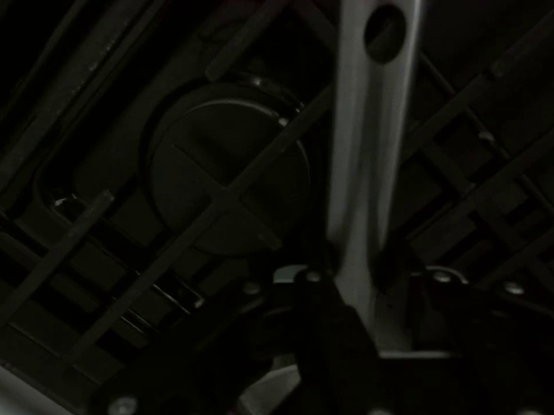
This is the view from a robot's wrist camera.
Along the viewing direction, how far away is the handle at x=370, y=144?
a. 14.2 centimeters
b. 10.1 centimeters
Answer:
a
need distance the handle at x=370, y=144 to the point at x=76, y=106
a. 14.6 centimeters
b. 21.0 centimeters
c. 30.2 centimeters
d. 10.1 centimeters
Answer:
b
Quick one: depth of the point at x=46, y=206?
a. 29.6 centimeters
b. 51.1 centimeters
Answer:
a
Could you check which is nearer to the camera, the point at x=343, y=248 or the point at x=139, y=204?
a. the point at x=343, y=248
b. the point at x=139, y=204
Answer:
a
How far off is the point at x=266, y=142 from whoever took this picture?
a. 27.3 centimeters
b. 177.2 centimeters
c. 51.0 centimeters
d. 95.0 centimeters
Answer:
a
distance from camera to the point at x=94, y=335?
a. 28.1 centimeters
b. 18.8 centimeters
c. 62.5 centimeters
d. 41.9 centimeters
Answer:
a
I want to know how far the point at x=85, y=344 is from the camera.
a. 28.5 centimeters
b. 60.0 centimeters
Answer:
a
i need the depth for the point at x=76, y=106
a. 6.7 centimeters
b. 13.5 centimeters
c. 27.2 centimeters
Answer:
c
